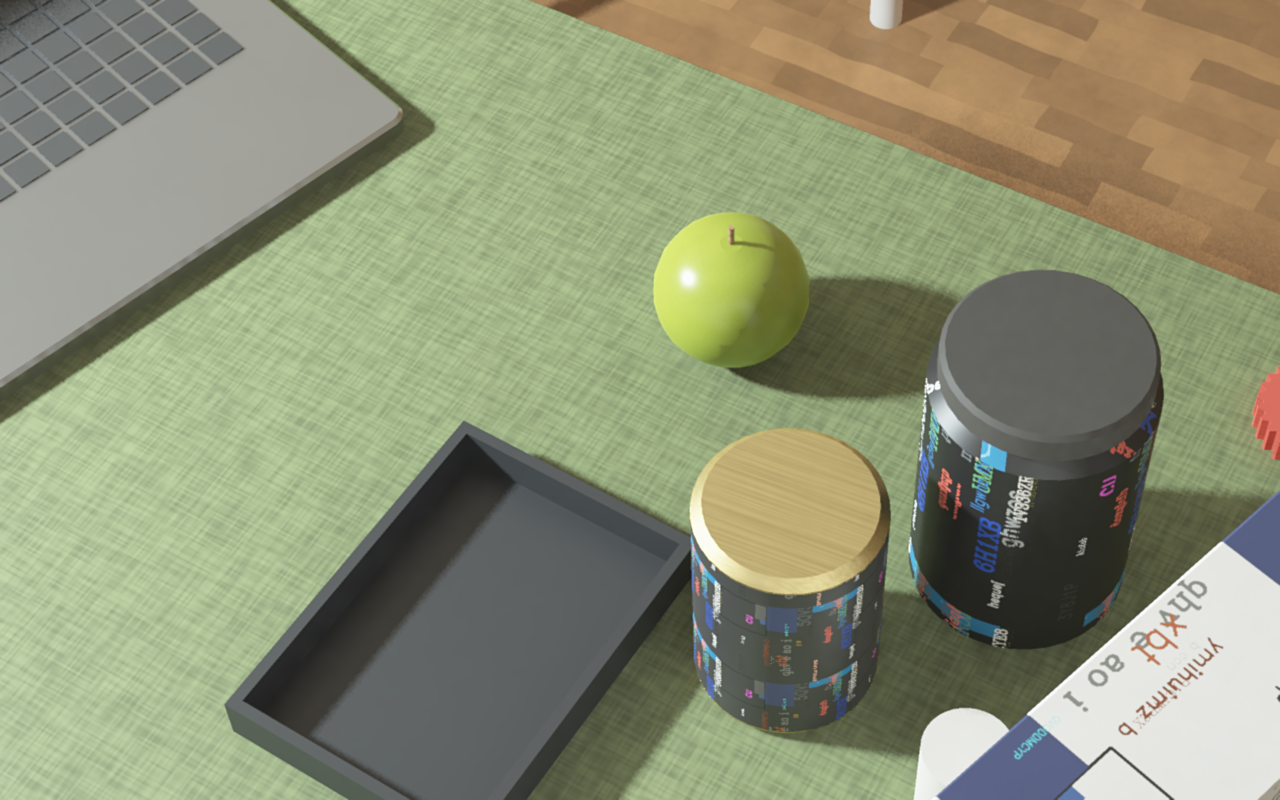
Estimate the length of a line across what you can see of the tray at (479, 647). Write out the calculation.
Actual size ≈ 12.0 cm
Edges: (352, 553), (582, 723)
Size in pixels = √((582 − 352)² + (723 − 553)²) = 286 px
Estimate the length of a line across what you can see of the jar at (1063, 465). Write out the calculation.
Actual size ≈ 8.5 cm
Edges: (920, 437), (1145, 481)
Size in pixels = √((1145 − 920)² + (481 − 437)²) = 229 px
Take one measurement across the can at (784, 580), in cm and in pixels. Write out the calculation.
Actual size ≈ 7.1 cm
Edges: (692, 580), (884, 580)
Size in pixels = 884 − 692 = 192 px
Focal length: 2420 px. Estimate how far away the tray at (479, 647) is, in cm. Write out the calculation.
Distance = focal length × actual size ÷ size in pixels = 2420 × 12.0 ÷ 286 = 101.5 cm
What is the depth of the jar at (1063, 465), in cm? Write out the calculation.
Distance = focal length × actual size ÷ size in pixels = 2420 × 8.5 ÷ 229 = 89.8 cm
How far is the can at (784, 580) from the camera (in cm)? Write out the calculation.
Distance = focal length × actual size ÷ size in pixels = 2420 × 7.1 ÷ 192 = 89.5 cm
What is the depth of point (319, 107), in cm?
115.4
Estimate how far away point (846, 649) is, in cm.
91.3
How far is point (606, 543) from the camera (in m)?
1.010
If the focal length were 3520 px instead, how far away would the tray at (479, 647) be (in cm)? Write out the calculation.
Distance = focal length × actual size ÷ size in pixels = 3520 × 12.0 ÷ 286 = 147.7 cm
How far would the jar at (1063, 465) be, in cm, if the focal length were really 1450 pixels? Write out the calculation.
Distance = focal length × actual size ÷ size in pixels = 1450 × 8.5 ÷ 229 = 53.8 cm
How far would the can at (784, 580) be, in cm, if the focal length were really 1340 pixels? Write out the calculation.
Distance = focal length × actual size ÷ size in pixels = 1340 × 7.1 ÷ 192 = 49.6 cm
